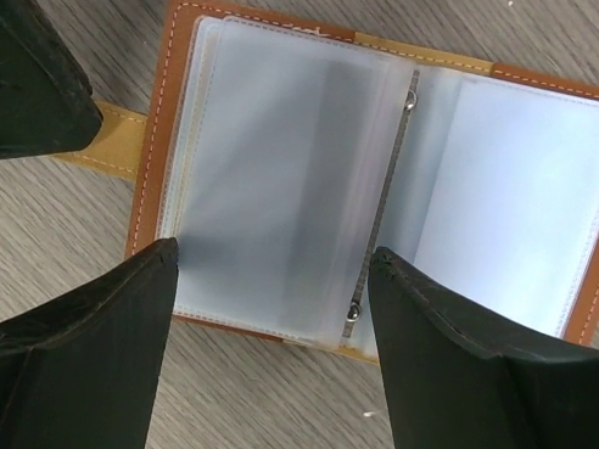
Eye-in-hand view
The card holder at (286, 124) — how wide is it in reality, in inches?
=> Approximately 2.7 inches
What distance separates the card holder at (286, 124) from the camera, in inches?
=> Approximately 5.9 inches
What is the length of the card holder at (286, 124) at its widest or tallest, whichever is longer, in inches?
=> Approximately 3.9 inches
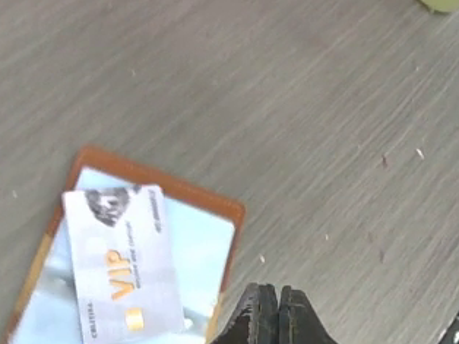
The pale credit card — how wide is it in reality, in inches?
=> Approximately 2.0 inches
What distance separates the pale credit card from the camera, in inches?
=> Approximately 12.6 inches
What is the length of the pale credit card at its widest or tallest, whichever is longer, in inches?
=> Approximately 3.4 inches
